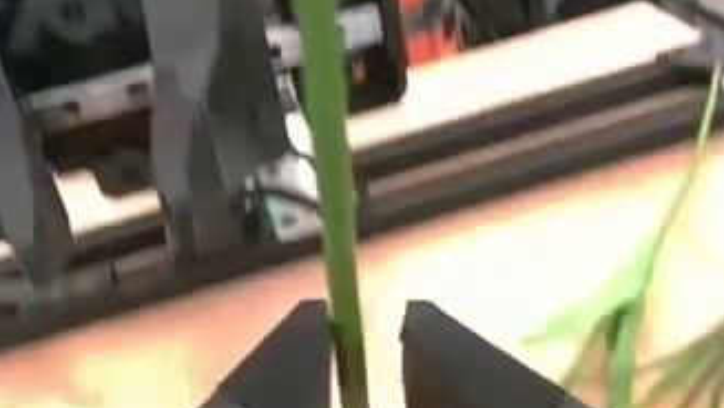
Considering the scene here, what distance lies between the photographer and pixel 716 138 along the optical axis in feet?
1.49

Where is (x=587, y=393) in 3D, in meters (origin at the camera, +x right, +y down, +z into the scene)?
(0.100, 0.085, 0.328)

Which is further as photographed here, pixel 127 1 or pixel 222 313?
pixel 222 313

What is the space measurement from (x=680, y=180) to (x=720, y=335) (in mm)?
120

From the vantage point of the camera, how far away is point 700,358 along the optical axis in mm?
332

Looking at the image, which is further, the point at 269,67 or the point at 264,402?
the point at 269,67

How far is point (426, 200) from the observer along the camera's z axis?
0.43 metres

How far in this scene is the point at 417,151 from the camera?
0.45 metres

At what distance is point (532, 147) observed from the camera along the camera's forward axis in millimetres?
454

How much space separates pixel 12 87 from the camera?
177 mm

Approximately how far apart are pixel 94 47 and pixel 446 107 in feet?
1.10

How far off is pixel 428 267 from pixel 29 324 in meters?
0.23

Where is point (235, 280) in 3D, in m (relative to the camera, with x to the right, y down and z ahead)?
(-0.076, 0.045, 0.419)

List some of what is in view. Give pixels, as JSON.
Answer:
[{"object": "green stem", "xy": [322, 114]}]

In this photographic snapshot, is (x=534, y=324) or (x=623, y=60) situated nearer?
(x=534, y=324)

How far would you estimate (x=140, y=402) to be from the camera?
35.9cm

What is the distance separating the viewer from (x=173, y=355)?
0.38m

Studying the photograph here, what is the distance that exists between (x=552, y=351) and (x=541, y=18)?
182.1cm
